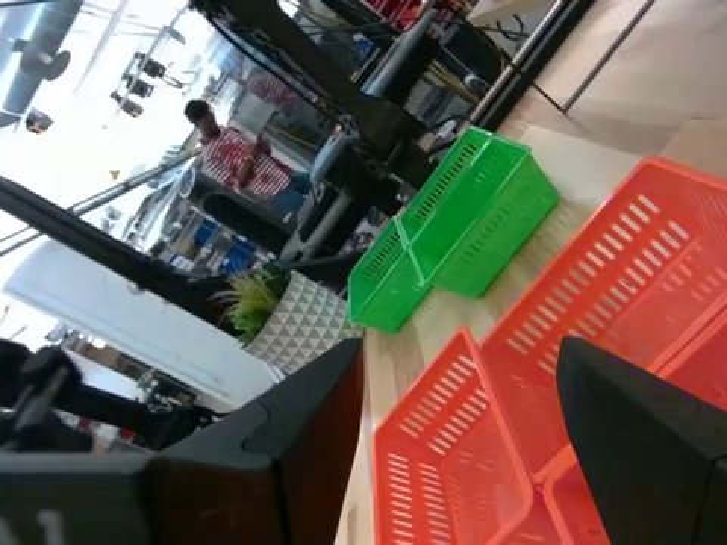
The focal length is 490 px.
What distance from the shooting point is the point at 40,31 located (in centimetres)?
327.3

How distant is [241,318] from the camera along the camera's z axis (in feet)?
2.399

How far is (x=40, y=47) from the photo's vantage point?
10.813 feet

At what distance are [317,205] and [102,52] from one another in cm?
299.5

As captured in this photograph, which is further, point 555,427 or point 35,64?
point 35,64

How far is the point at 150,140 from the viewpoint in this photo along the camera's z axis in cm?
371.8

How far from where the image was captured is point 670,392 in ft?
0.239

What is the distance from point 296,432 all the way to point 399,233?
62.8 cm

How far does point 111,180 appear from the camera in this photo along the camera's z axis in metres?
3.711

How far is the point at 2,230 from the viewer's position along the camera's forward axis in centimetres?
352.3

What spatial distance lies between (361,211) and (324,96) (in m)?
0.614

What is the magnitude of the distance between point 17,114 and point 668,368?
4.118 meters

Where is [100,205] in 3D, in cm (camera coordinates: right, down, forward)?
(-184.5, -47.6, 370.7)

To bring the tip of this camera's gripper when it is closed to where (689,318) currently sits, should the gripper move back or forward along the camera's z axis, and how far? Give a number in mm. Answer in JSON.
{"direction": "forward", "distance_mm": 148}

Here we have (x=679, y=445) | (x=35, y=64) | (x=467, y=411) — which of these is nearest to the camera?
(x=679, y=445)

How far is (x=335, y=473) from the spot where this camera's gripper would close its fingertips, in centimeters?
3.9

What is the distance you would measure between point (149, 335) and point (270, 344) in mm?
3327

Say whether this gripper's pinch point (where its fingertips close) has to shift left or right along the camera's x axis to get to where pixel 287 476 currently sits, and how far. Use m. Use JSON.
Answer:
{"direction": "left", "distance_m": 0.032}

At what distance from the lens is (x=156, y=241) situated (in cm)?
379.4

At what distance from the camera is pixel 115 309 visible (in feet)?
12.019

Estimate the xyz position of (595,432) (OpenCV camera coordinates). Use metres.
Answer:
(0.042, 0.029, 0.084)

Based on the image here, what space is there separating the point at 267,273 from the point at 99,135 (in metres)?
3.496

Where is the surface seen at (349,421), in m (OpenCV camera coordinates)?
(-0.002, 0.028, 0.092)

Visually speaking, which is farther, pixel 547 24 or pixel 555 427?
pixel 547 24

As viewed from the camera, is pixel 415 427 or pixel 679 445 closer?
pixel 679 445

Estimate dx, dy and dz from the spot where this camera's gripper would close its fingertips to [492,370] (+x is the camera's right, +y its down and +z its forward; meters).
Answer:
(0.060, 0.043, 0.200)

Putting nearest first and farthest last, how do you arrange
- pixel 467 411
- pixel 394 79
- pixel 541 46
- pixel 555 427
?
pixel 555 427
pixel 467 411
pixel 541 46
pixel 394 79
